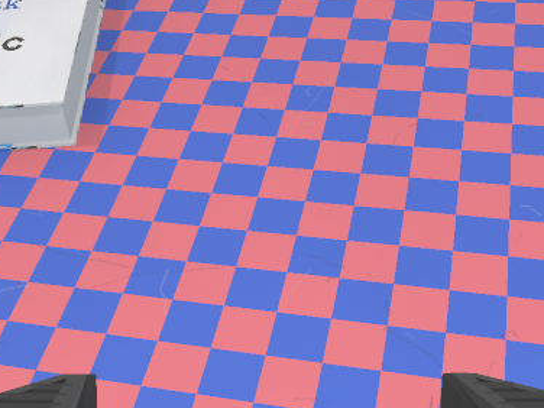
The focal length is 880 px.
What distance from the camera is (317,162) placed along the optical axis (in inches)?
10.23

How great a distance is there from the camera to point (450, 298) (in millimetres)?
219

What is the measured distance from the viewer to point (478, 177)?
251 millimetres

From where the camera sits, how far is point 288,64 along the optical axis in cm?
29.8

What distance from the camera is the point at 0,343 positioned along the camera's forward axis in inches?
8.52

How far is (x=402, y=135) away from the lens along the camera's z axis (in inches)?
10.50

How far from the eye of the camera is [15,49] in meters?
0.28

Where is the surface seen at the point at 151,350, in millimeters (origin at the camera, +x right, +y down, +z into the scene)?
(-30, 36, 212)

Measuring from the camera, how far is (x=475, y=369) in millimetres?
203

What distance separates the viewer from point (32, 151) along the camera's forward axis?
273mm
